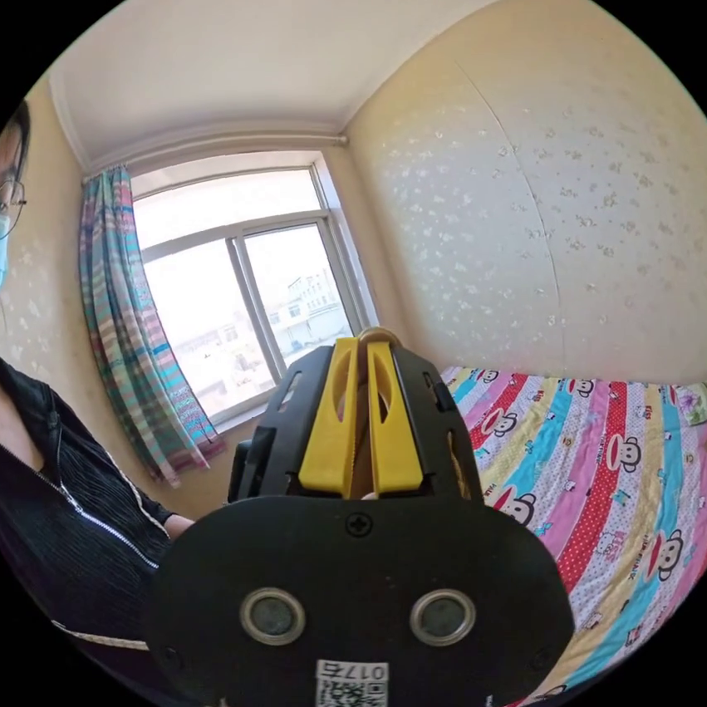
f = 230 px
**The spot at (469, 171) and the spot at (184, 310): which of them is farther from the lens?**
The spot at (184, 310) is more distant.

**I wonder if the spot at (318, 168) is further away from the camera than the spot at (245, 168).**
Yes.

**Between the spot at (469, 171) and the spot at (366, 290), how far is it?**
About 115 cm, straight-line.

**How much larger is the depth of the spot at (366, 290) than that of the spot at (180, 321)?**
About 48 cm.

